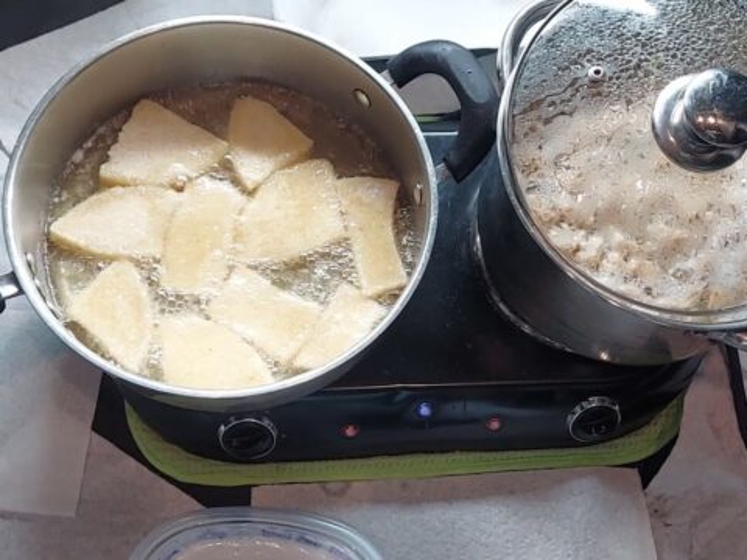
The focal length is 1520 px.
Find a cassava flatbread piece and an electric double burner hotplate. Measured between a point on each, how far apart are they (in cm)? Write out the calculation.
Cassava flatbread piece: at (117, 223), depth ≈ 116.1 cm
Electric double burner hotplate: at (438, 375), depth ≈ 117.1 cm
Gap in the image plane ≈ 27.3 cm
Depth gap = 117.1 - 116.1 = 1.0 cm
Straight-line distance = √(gap in the image plane² + depth gap²) = √(27.3² + 1.0²) = 27.3 cm
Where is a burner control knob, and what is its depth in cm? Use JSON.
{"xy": [248, 437], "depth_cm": 117.9}
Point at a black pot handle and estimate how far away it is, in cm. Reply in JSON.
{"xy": [464, 91], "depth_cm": 111.7}
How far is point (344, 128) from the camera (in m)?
1.233
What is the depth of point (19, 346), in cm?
128.8
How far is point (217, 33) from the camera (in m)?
1.184
